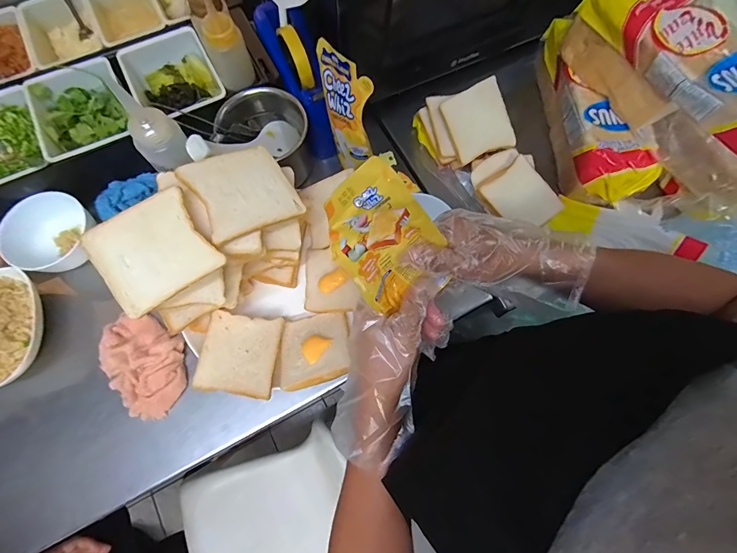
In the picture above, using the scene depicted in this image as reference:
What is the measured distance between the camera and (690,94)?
388mm

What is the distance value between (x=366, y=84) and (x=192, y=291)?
284mm

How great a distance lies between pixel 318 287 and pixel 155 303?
189 millimetres

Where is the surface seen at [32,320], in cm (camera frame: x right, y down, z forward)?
(-40.8, 5.3, 42.2)

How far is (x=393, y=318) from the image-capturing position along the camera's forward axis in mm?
305

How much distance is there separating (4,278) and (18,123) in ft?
0.692

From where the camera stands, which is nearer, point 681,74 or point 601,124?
point 681,74

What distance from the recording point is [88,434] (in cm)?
43.7

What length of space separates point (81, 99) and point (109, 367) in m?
0.371

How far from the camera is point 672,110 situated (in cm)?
41.8

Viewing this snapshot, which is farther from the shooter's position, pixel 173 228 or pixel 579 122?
pixel 579 122

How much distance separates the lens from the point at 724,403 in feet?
0.580

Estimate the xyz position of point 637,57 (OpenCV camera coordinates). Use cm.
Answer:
(32.5, -26.5, 42.0)

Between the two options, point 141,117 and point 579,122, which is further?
point 579,122

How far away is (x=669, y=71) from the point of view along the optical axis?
396mm

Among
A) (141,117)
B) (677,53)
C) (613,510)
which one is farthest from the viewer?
(677,53)

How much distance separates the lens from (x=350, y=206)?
27.2 centimetres

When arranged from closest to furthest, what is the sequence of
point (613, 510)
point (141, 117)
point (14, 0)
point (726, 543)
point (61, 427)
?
point (726, 543) < point (613, 510) < point (141, 117) < point (61, 427) < point (14, 0)

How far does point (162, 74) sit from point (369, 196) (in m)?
0.465

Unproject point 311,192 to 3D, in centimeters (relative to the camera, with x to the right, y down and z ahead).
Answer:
(-7.5, -11.0, 45.5)

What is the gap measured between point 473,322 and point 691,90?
0.444 meters

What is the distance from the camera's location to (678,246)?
0.419 meters

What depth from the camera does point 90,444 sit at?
431 millimetres
